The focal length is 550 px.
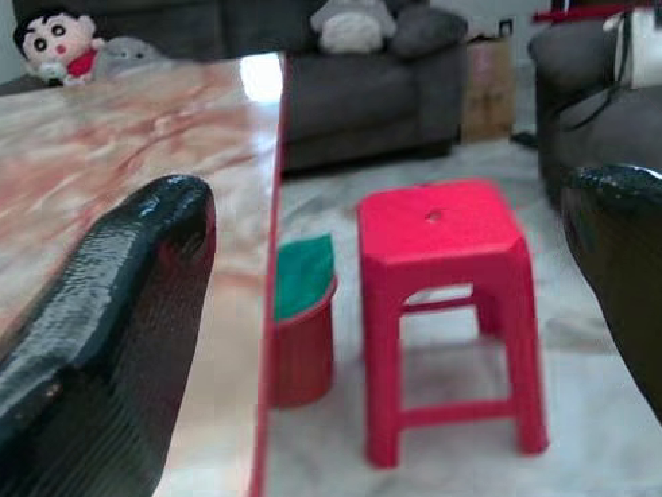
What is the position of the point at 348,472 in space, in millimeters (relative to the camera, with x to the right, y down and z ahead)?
(32, 415, 1031)

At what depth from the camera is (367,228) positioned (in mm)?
942

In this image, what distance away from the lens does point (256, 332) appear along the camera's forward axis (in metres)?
0.290

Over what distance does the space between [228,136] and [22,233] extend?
221 millimetres

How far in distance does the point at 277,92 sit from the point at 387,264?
31.5cm

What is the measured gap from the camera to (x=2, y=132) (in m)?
0.738

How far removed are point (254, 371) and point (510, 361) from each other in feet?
2.443

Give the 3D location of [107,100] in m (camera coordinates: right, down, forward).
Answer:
(-0.334, -0.221, 0.808)

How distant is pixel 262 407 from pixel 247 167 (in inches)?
11.12

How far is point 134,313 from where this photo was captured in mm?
63

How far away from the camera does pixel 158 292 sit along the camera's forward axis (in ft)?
0.230

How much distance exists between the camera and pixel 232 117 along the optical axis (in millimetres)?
637

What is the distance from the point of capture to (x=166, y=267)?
0.073 meters

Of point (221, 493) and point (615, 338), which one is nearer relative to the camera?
point (615, 338)

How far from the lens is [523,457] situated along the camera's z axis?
3.266ft

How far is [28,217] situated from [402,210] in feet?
2.088

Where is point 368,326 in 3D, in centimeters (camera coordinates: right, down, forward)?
(6.2, 12.9, 91.0)

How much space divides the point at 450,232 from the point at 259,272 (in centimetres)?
60.2

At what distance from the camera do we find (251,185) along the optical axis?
453mm

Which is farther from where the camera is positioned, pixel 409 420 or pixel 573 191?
pixel 409 420

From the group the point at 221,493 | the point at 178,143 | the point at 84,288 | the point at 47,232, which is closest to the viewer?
the point at 84,288

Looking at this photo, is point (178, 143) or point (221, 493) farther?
point (178, 143)

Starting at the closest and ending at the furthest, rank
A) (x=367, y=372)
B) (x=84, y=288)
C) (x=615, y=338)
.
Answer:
(x=84, y=288) → (x=615, y=338) → (x=367, y=372)
